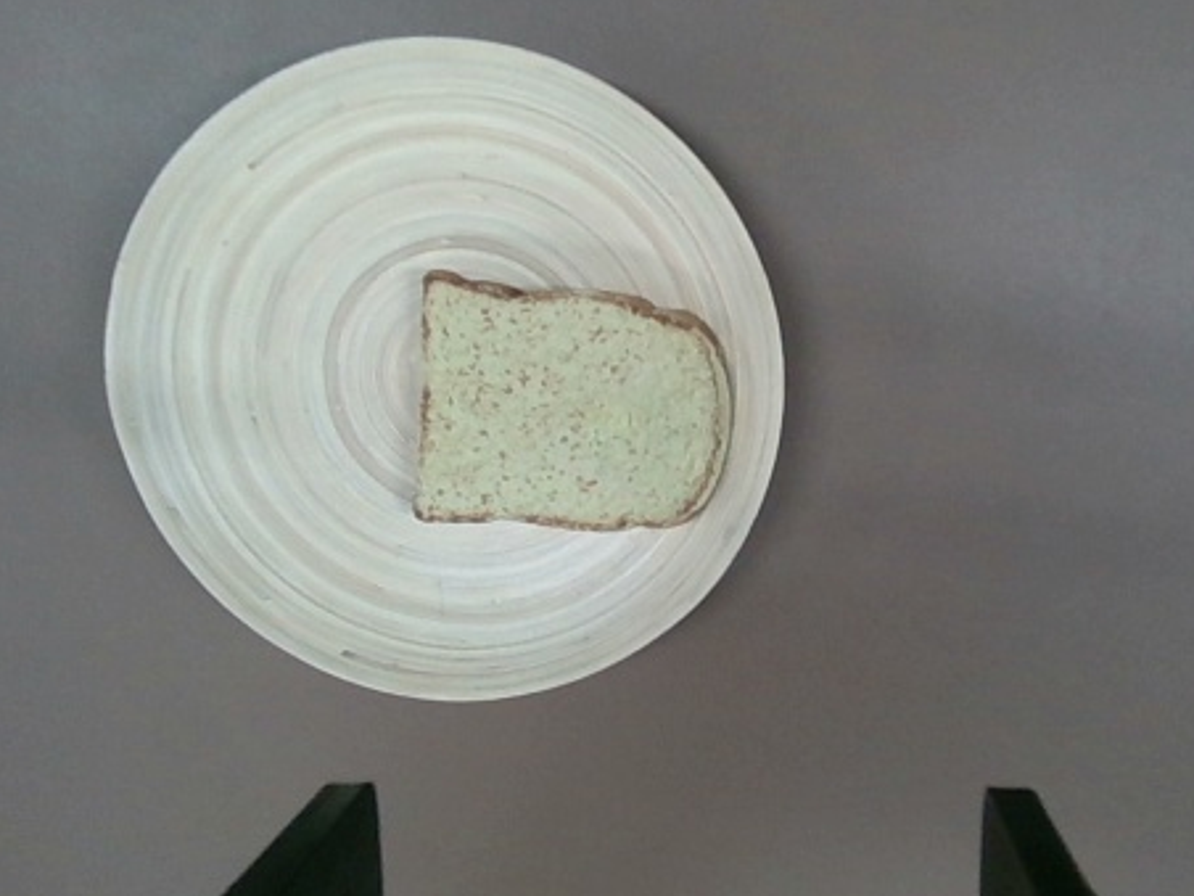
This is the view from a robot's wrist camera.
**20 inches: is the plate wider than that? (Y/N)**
N

